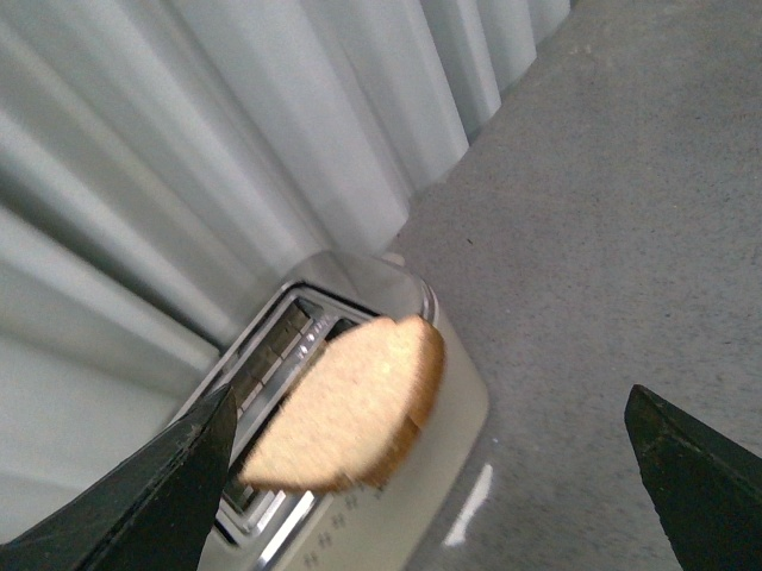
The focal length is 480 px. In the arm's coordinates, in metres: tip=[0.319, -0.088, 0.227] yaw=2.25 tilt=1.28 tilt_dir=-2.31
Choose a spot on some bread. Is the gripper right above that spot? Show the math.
Bread: at (345, 411)
Where the gripper would land: below the image
Offset right in the image ≈ -0.086 m
Offset up in the image ≈ 0.067 m
Image right, in the arm's axes = (cos(yaw), sin(yaw)) = (cos(2.25), sin(2.25)) = (-0.628, 0.778)
Image up, in the arm's axes = (-sin(yaw), cos(yaw)) = (-0.778, -0.628)
Move = offset right × image right + offset up × image up = -0.086 × (-0.628, 0.778) + 0.067 × (-0.778, -0.628) = (0.002, -0.109) m
New position = tip + move = (0.319, -0.088) + (0.002, -0.109) = (0.321, -0.197) m
Length of the move = √(0.002² + (-0.109)²) = 0.109 m
Lined up (within 0.02 m)? 0.109 ≥ 0.02, so no
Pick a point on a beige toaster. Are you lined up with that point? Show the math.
Beige toaster: at (448, 476)
Where the gripper would land: below the image
Offset right in the image ≈ -0.093 m
Offset up in the image ≈ 0.093 m
Image right, in the arm's axes = (cos(yaw), sin(yaw)) = (cos(2.25), sin(2.25)) = (-0.628, 0.778)
Image up, in the arm's axes = (-sin(yaw), cos(yaw)) = (-0.778, -0.628)
Move = offset right × image right + offset up × image up = -0.093 × (-0.628, 0.778) + 0.093 × (-0.778, -0.628) = (-0.014, -0.131) m
New position = tip + move = (0.319, -0.088) + (-0.014, -0.131) = (0.305, -0.219) m
Length of the move = √((-0.014)² + (-0.131)²) = 0.132 m
Lined up (within 0.02 m)? 0.132 ≥ 0.02, so no
